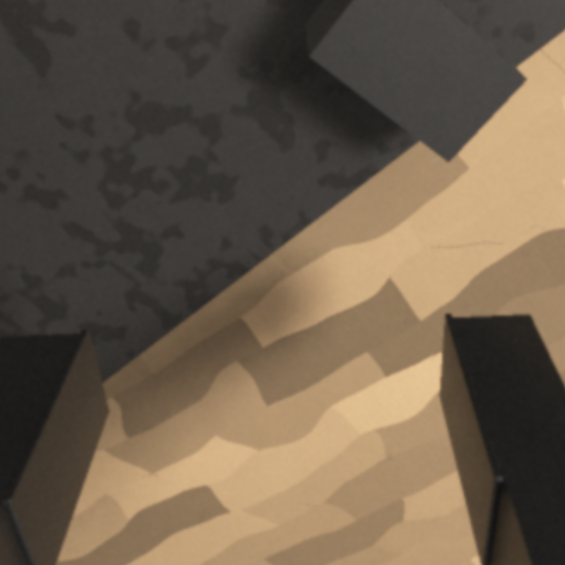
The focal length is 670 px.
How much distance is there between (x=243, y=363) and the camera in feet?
0.65

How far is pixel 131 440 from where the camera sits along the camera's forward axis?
21.7 centimetres

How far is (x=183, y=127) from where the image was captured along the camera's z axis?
15.4cm

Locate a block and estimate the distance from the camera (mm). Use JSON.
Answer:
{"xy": [410, 53], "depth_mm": 120}

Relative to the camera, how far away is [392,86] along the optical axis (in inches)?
4.85

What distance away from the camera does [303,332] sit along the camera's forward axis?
0.19 m

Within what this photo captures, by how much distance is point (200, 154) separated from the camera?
15.8cm

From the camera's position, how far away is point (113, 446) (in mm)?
218
